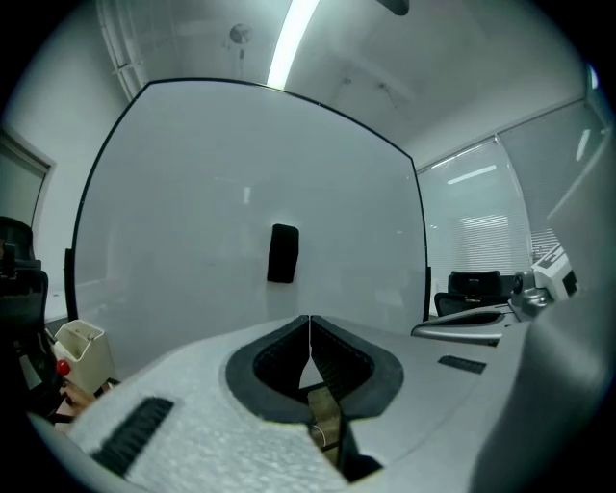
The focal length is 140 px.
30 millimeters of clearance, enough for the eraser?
No
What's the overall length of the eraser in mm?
~108 millimeters
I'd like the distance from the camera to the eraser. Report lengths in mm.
~264 millimeters
